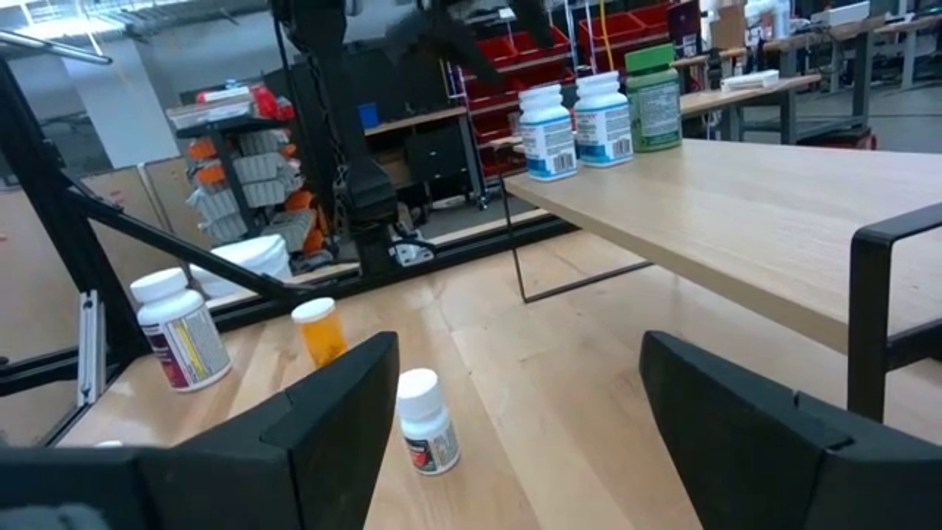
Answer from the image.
In a camera frame with z pointing forward, is the z-offset from the white-capped medicine bottle located at (423,412) to the cap located at (162,284) positive or negative?
=> positive
If a cord tied at the lens exactly reached the white-capped medicine bottle located at (423,412), would it be too short for the cap located at (162,284)?
=> yes
Compared with panning right, does panning the camera left carry more or less chance of the cap located at (162,284) blocking the middle of the view?
=> more
Which way should the wrist shift in the image, left or right, to go from hovering above the cap located at (162,284) to hovering above the white-capped medicine bottle located at (423,412)?
=> right
Suppose you tipped the photo onto its side so its top edge faced right. Which of the cap located at (162,284) or the small white-capped bottle located at (545,118) would sit nearer the left edge?
=> the cap
